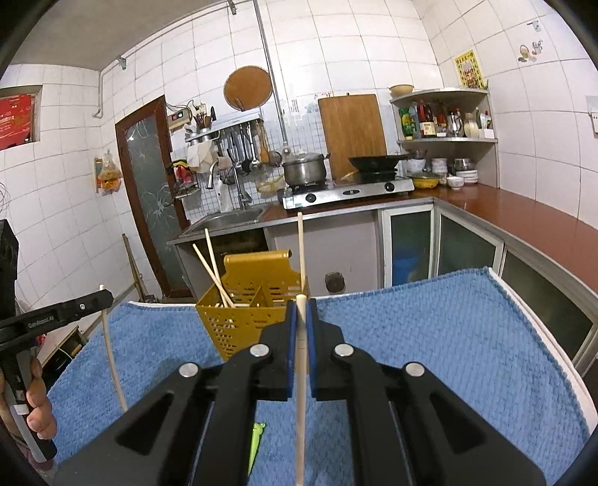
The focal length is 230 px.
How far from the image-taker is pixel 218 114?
1452mm

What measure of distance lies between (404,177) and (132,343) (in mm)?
1406

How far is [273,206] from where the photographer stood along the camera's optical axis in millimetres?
1447

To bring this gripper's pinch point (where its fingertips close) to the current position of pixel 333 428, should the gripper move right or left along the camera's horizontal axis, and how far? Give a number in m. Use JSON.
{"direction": "right", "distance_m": 0.040}

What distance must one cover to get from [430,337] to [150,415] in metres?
0.387

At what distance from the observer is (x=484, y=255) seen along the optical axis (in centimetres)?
69.0

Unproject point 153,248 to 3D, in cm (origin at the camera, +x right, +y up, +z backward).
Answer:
(-143.6, -3.1, -193.9)

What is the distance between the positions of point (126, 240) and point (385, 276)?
7.724ft

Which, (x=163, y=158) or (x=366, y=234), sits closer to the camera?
(x=366, y=234)

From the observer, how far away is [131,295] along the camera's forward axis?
6.081 feet

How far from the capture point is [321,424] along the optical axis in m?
0.223

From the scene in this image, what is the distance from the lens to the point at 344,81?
4.385 feet

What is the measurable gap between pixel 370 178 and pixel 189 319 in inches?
45.32

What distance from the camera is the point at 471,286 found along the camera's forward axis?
38.6 centimetres

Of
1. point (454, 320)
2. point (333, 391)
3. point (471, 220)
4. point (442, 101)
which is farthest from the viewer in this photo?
point (442, 101)

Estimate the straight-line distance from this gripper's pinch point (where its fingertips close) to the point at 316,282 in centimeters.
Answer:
124.1

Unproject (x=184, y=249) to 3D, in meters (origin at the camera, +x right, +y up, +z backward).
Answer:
(-0.708, -0.026, -1.290)

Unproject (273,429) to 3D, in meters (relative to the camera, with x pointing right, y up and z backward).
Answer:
(-0.033, -0.234, -0.223)

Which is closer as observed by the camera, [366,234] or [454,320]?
[454,320]

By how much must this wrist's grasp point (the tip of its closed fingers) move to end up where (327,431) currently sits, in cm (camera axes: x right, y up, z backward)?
(3.2, -18.9, -8.2)

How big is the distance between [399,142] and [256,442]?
1.787 meters

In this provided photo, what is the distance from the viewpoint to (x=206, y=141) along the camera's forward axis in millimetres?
1425

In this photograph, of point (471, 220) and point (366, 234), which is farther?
point (366, 234)

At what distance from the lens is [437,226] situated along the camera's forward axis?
106.3 centimetres

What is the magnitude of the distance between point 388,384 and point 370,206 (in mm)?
1096

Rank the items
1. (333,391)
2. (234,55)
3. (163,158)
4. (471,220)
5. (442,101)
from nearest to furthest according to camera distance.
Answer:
1. (333,391)
2. (471,220)
3. (442,101)
4. (234,55)
5. (163,158)

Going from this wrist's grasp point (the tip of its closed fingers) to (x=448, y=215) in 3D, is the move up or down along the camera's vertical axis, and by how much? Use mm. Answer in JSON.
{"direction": "up", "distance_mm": 179}
